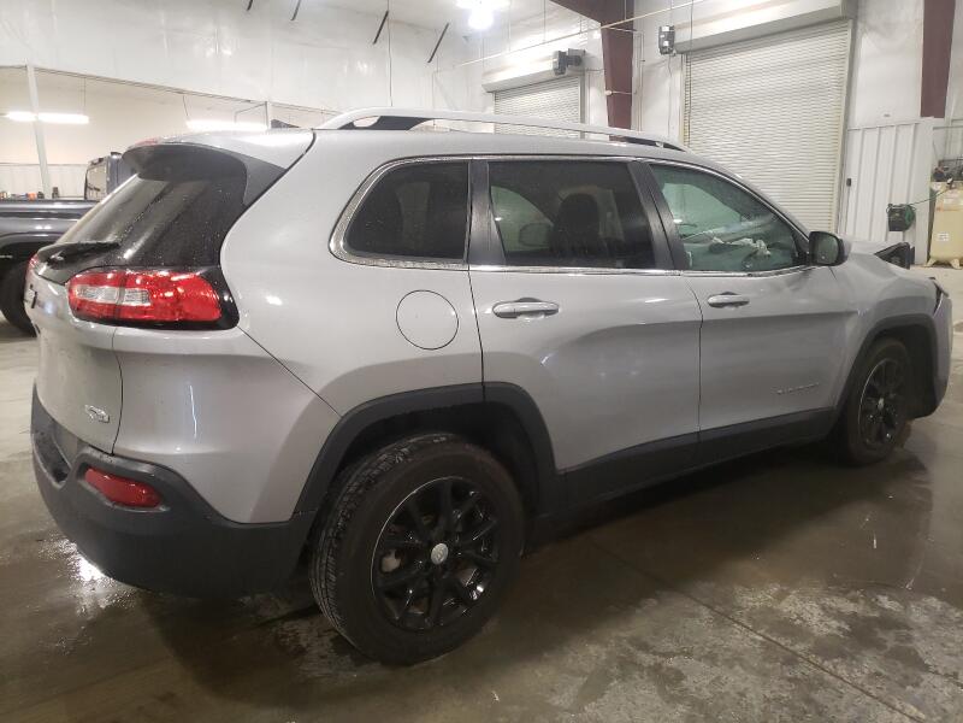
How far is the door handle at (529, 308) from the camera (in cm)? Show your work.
Opposite edges: (492, 311), (558, 306)
True size ≈ 20.6 cm
Size in the image = sqrt((558 - 492)^2 + (311 - 306)^2) = 66 px
Focal length ≈ 720 px
Depth = focal length * true size / size in the image = 720 * 20.6 / 66 = 224.7 cm
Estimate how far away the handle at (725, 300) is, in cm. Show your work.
Opposite edges: (707, 302), (749, 299)
True size ≈ 16.6 cm
Size in the image = sqrt((749 - 707)^2 + (302 - 299)^2) = 42 px
Depth = focal length * true size / size in the image = 720 * 16.6 / 42 = 284.6 cm
